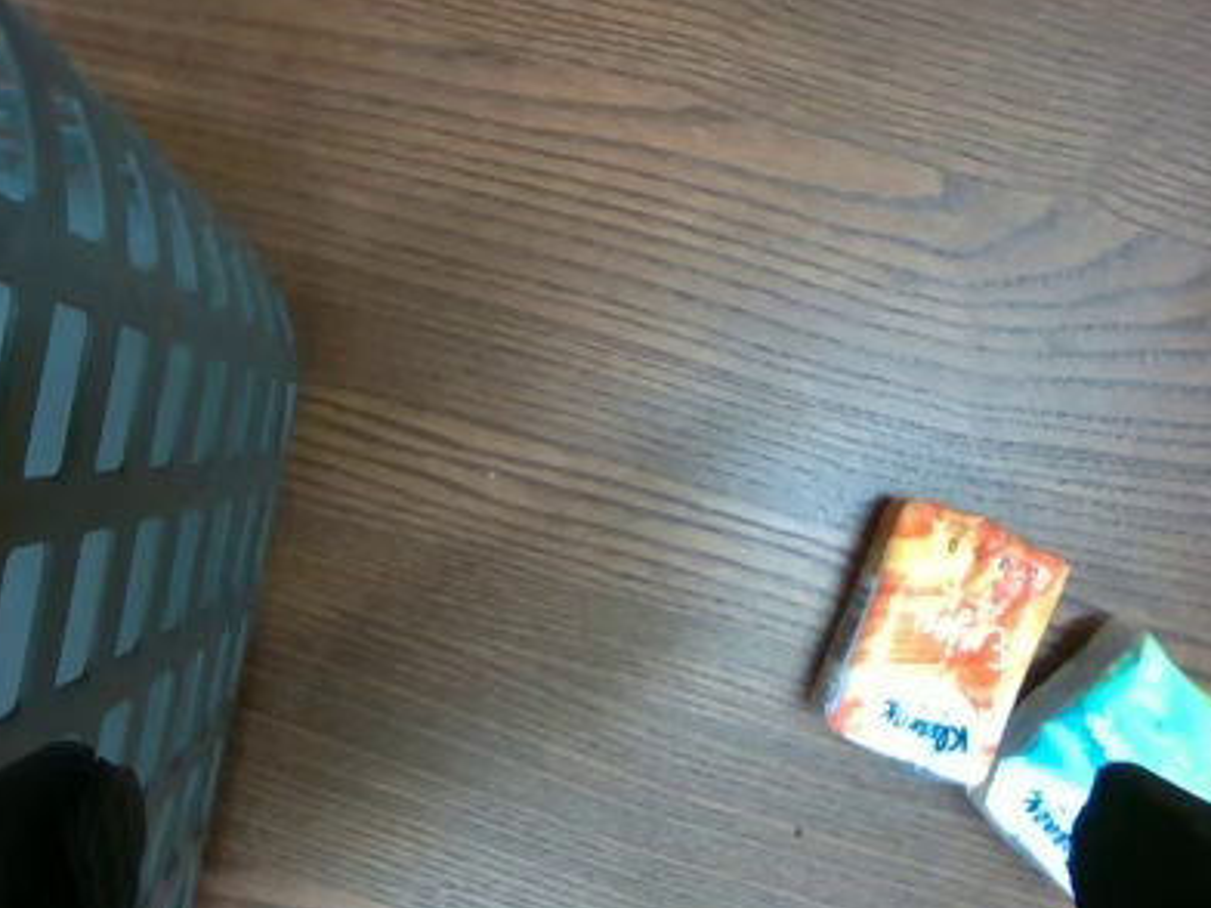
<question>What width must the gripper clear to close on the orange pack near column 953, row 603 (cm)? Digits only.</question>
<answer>5.5</answer>
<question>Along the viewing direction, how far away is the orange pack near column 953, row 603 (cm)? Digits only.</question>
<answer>30.3</answer>
